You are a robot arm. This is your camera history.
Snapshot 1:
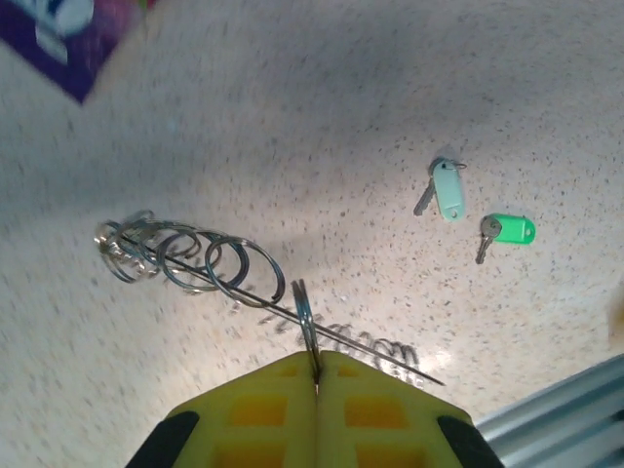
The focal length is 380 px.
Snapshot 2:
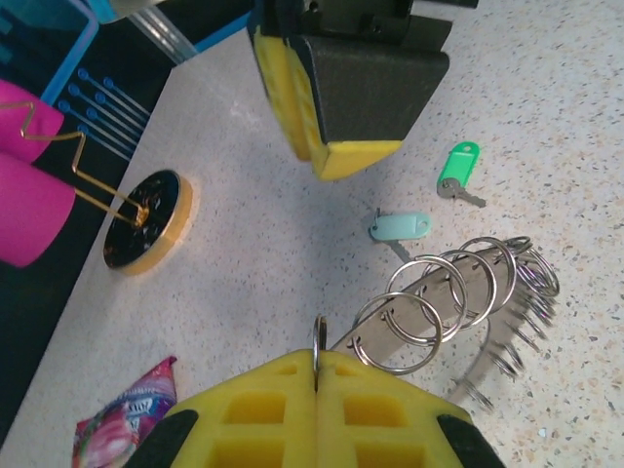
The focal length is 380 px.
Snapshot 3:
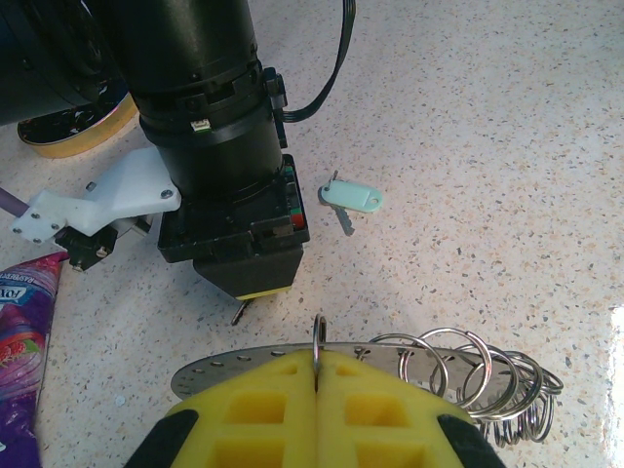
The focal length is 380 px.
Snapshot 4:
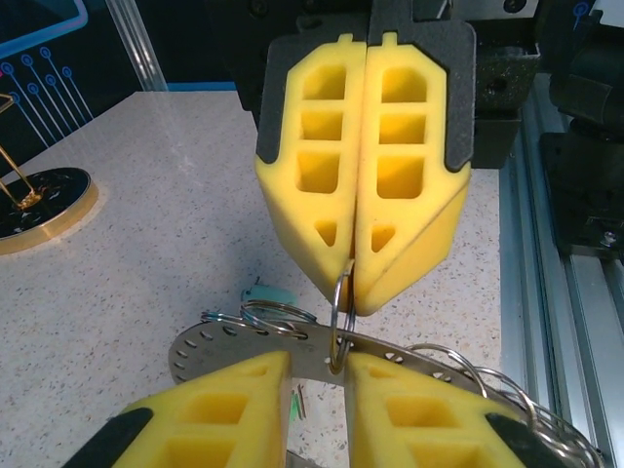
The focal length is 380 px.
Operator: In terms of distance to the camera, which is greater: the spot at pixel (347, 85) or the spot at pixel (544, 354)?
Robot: the spot at pixel (544, 354)
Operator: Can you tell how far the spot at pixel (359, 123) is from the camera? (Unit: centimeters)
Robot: 9.0cm
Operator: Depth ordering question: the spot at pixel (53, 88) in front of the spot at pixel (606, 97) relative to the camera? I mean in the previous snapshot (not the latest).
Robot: yes
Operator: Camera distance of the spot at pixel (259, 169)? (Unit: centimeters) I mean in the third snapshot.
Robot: 17.2cm
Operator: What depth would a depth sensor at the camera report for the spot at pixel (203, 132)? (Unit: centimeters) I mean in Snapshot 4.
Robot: 60.6cm
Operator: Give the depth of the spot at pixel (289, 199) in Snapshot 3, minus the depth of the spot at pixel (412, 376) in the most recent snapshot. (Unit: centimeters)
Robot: 10.1cm
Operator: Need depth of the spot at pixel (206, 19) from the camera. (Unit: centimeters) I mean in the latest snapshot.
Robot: 72.0cm
